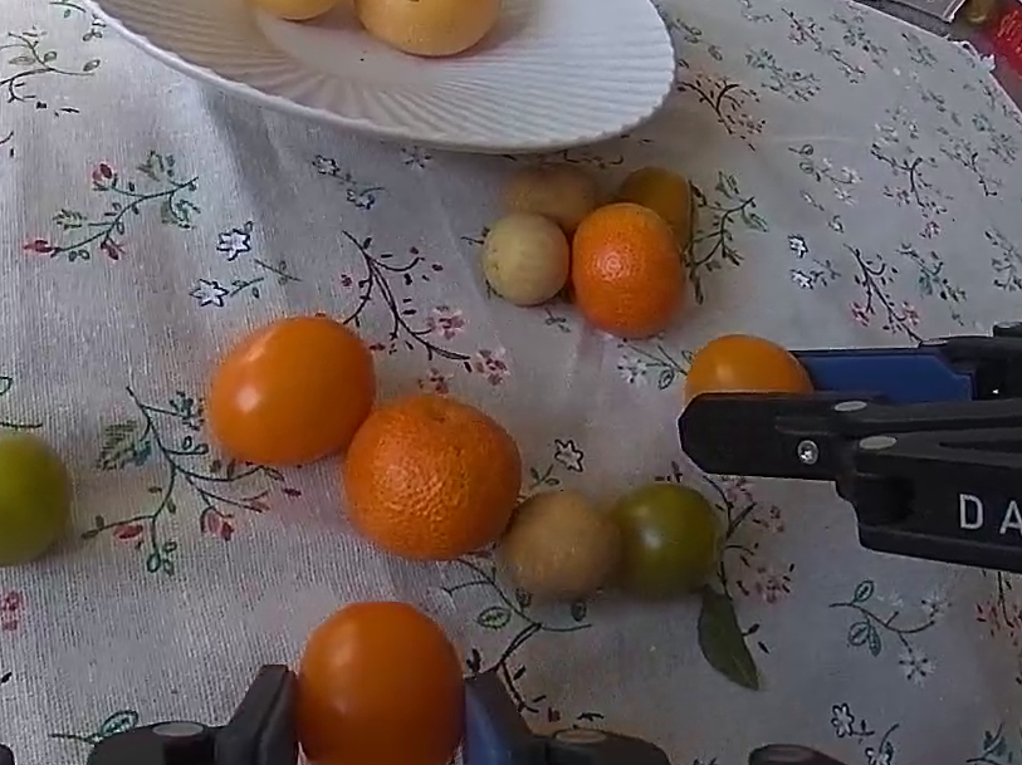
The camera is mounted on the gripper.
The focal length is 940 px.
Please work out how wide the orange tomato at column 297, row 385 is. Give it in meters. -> 0.036 m.
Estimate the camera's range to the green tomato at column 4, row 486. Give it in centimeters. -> 16.5 cm.
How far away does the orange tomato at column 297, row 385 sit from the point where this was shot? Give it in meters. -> 0.191 m.
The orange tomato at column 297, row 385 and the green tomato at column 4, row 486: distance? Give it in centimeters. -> 6.3 cm.
